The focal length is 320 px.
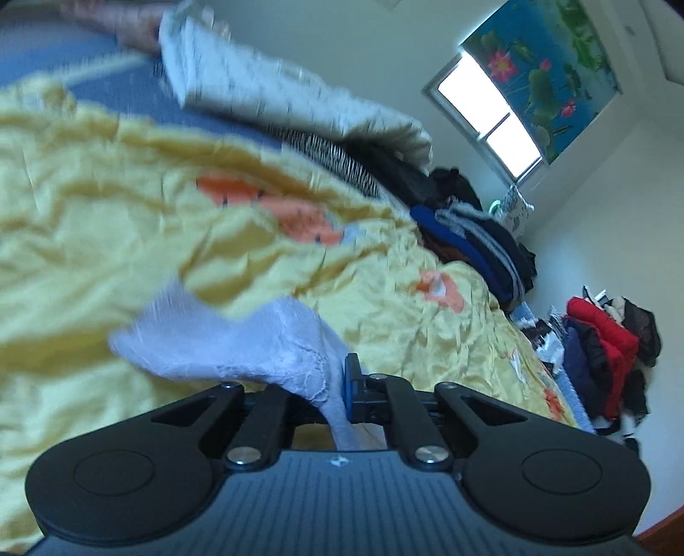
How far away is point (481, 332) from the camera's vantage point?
0.419 metres

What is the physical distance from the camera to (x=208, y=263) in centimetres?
20.7

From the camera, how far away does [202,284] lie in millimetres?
190

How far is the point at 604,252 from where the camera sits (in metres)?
1.857

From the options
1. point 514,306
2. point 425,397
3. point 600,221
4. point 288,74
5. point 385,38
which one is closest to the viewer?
point 425,397

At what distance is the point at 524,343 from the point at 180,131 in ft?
2.412

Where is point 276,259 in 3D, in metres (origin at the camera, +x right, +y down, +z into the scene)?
(-0.052, -0.020, 0.265)

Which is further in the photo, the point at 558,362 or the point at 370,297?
the point at 558,362

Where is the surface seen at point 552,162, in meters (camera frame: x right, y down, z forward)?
(1.706, -0.969, 2.003)

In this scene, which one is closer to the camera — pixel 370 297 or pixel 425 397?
pixel 425 397

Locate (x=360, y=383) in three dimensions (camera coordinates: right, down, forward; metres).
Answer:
(0.007, 0.033, 0.101)

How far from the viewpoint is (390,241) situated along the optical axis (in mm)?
467

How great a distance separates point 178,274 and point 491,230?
0.619 metres

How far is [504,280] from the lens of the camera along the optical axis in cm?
58.1

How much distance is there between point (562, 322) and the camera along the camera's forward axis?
1378 mm

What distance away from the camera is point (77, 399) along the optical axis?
0.299 feet

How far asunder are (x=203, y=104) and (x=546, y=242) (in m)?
2.807

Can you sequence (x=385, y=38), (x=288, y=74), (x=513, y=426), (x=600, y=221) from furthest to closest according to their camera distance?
(x=600, y=221) > (x=385, y=38) > (x=288, y=74) > (x=513, y=426)

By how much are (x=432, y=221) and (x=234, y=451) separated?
655mm

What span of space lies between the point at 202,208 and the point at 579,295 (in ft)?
8.505

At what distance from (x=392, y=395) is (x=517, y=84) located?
7.548 ft

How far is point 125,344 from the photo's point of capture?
0.384 feet

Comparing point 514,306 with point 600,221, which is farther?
point 600,221
